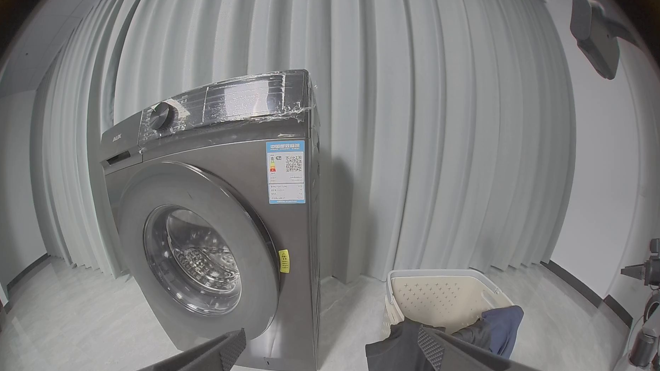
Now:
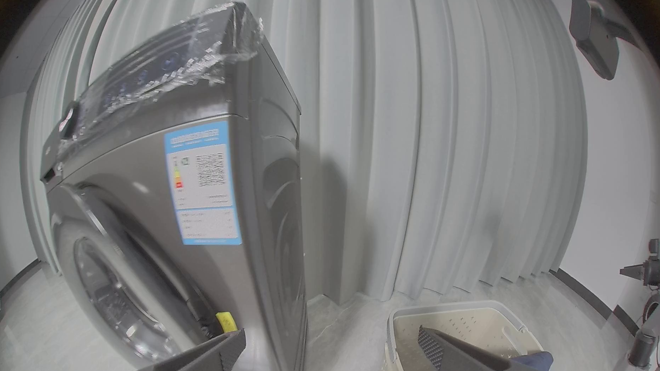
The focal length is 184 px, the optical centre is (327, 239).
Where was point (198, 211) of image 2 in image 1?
[283, 184]
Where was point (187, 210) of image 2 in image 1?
[275, 183]
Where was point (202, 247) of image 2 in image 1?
[281, 206]
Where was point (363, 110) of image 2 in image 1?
[367, 121]
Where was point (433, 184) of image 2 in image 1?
[424, 181]
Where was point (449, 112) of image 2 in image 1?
[437, 121]
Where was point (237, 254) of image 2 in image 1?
[301, 209]
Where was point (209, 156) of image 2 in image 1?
[293, 156]
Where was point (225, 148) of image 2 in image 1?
[302, 154]
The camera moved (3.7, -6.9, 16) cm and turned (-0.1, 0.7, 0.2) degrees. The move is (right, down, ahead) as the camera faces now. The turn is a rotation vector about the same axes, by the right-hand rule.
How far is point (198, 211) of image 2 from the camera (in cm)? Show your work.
In image 1: (283, 184)
Lens distortion: too large to triangulate
Depth ≈ 14.7 cm
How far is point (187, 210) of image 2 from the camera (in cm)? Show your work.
In image 1: (275, 183)
Lens distortion: too large to triangulate
Depth ≈ 14.6 cm
